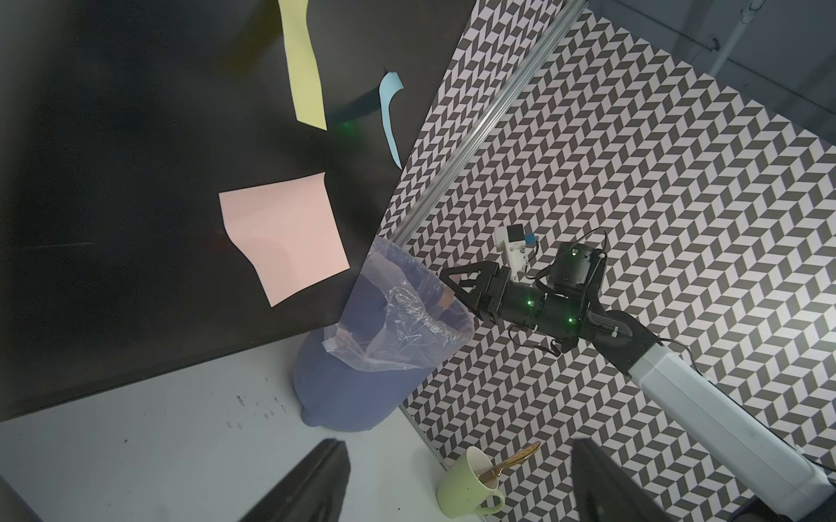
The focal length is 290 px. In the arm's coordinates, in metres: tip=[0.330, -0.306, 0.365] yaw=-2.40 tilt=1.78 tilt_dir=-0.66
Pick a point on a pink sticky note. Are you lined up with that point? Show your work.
Pink sticky note: at (283, 235)
Going straight down, the gripper lands: below the picture
Offset right in the picture ≈ -0.121 m
Offset up in the picture ≈ 0.128 m
Picture right, in the arm's axes = (cos(yaw), sin(yaw)) = (cos(-2.40), sin(-2.40)) = (-0.737, -0.675)
Picture up, in the arm's axes = (-sin(yaw), cos(yaw)) = (0.675, -0.737)
Move = offset right × picture right + offset up × picture up = -0.121 × (-0.737, -0.675) + 0.128 × (0.675, -0.737) = (0.176, -0.013) m
New position = tip + move = (0.330, -0.306) + (0.176, -0.013) = (0.506, -0.319) m
Distance to move = √(0.176² + (-0.013)²) = 0.176 m
Lined up (within 0.02 m)? 0.176 ≥ 0.02, so no
